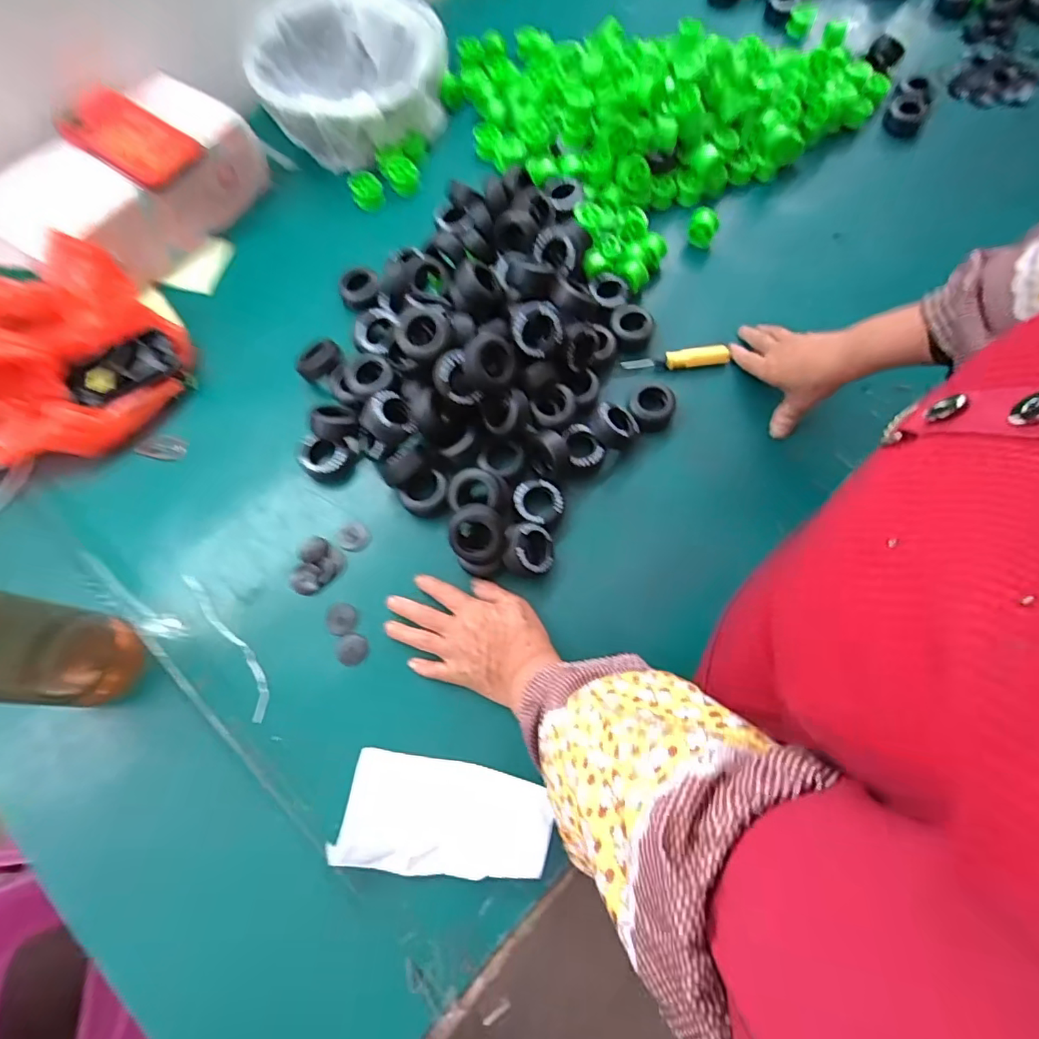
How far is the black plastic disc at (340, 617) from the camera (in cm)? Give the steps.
Opposite edges: (342, 602), (342, 636)
Real size ≈ 3.1 cm
Apparent size = 636 − 602 = 34 px
Focal length ≈ 530 px
Distance = focal length × real size / apparent size = 530 × 3.1 / 34 = 48.3 cm
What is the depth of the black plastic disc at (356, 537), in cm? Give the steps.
Opposite edges: (337, 537), (371, 537)
Real size ≈ 3.4 cm
Apparent size = 371 − 337 = 34 px
Distance = focal length × real size / apparent size = 530 × 3.4 / 34 = 53.0 cm
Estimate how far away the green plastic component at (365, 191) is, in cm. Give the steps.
Opposite edges: (366, 171), (367, 212)
Real size ≈ 5.2 cm
Apparent size = √((367 − 366)² + (212 − 171)²) = 41 px
Distance = focal length × real size / apparent size = 530 × 5.2 / 41 = 67.2 cm
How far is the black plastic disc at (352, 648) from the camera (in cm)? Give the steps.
Opposite edges: (353, 633), (353, 666)
Real size ≈ 3.0 cm
Apparent size = 666 − 633 = 33 px
Distance = focal length × real size / apparent size = 530 × 3.0 / 33 = 48.2 cm
